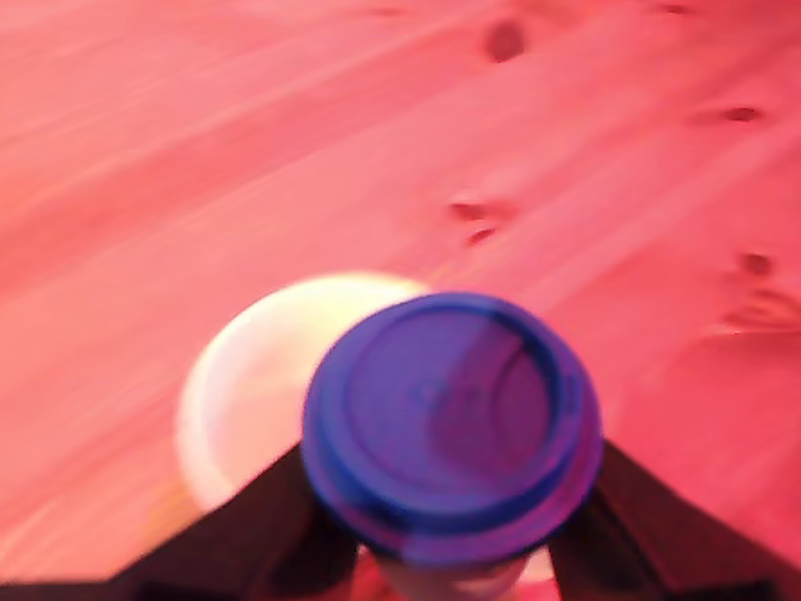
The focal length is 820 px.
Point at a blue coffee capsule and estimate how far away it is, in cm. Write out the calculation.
Position in the image: (450, 423)
Opposite edges: (349, 330), (552, 533)
Apparent size = sqrt((552 - 349)^2 + (533 - 330)^2) = 287 px
True size: about 3.2 cm
Distance from the camera = focal length * true size / apparent size = 820 * 3.2 / 287 = 9.1 cm
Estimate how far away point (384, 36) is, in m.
0.459
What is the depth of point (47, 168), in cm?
38.1
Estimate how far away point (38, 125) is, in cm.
40.1
